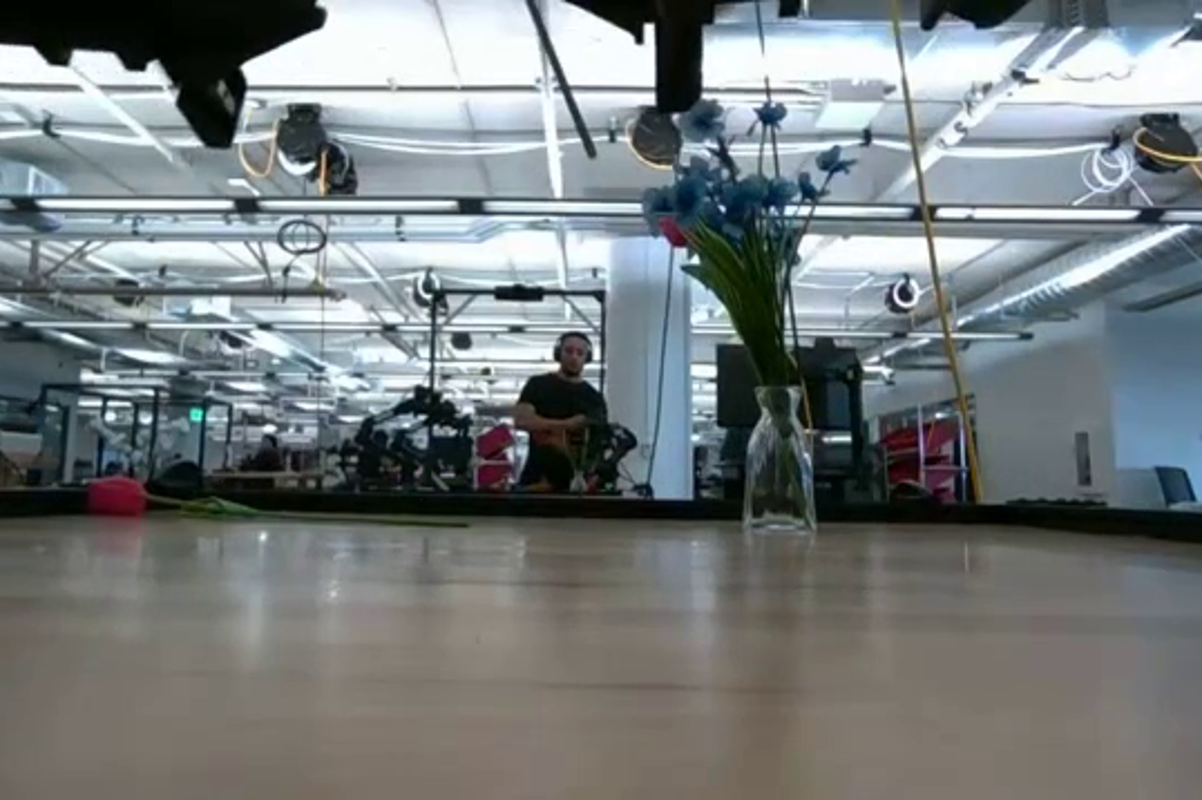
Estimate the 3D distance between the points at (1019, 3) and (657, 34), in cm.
19.0
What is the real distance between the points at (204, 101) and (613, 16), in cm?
25.8
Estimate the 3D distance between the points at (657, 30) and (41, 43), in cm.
33.6
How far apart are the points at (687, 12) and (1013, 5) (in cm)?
15.9
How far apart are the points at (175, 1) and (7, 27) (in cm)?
9.6
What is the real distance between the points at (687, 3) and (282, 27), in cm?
21.0
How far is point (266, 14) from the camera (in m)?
0.384
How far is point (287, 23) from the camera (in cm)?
38.0
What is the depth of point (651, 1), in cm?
37.2
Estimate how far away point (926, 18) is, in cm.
34.2
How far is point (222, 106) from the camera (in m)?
0.455
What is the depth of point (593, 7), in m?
0.370
